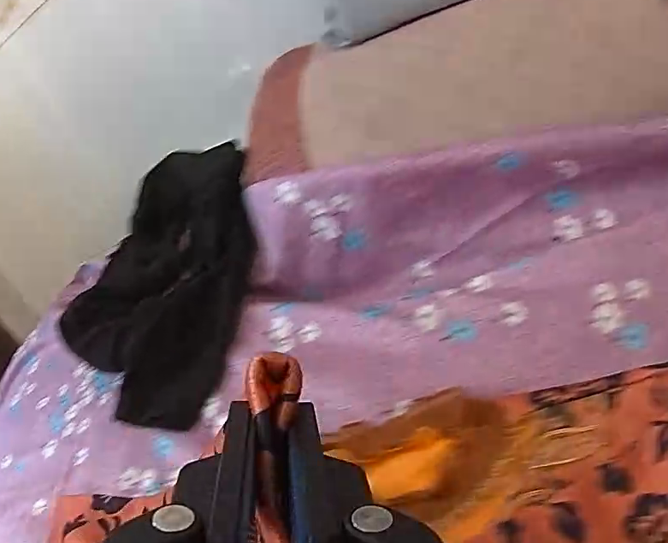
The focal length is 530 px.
From where this photo was taken, how far away is the purple bedspread at 556,221, in inches? 18.0 inches
From where this photo was taken, how far away is the black garment at 171,289, in inches? 22.6 inches
From where this photo was taken, how far away is the surface at 148,58, in inches? 29.1 inches
